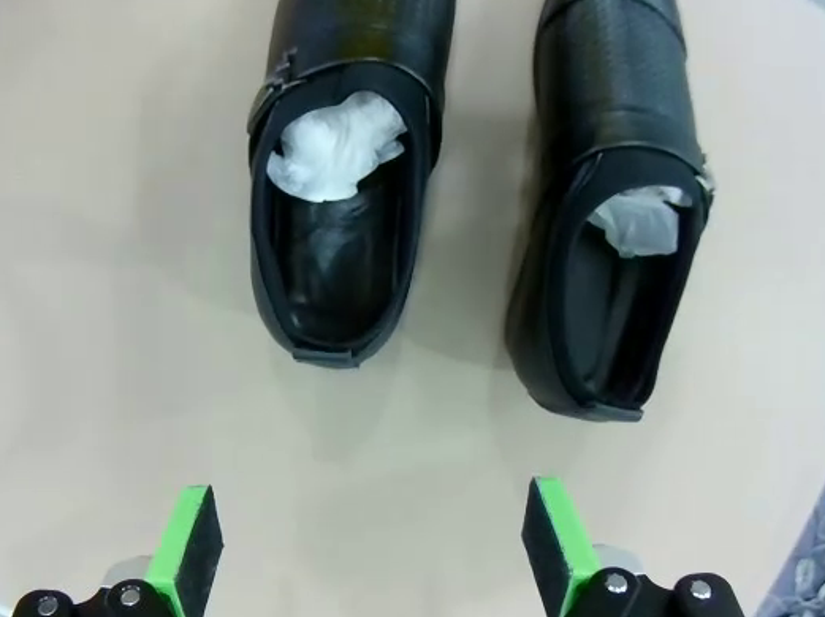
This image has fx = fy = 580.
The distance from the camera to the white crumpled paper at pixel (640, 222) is 24 cm.
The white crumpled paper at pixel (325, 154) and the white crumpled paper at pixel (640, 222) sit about 14 cm from each other.
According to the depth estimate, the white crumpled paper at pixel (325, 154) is 24 cm from the camera.
